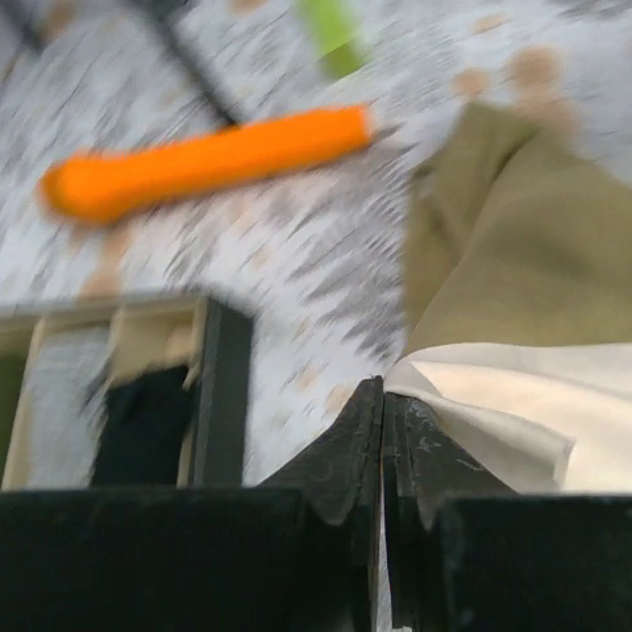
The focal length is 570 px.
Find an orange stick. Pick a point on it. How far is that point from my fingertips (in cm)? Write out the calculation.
Where the fingertips would meet: pixel (392, 393), depth ≈ 14.9 cm
Orange stick: pixel (96, 187), depth ≈ 37.2 cm
Forward = object depth - fingertip depth = 37.2 - 14.9 = 22.3 cm
Right of the fingertips ≈ -19.9 cm
Down from the fingertips ≈ -10.8 cm
Total distance = √(forward² + right² + down²) = √(22.3² + (-19.9)² + (-10.8)²) = 31.8 cm
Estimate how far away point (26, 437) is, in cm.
31.4
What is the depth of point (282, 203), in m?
0.373
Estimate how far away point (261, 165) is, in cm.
36.1
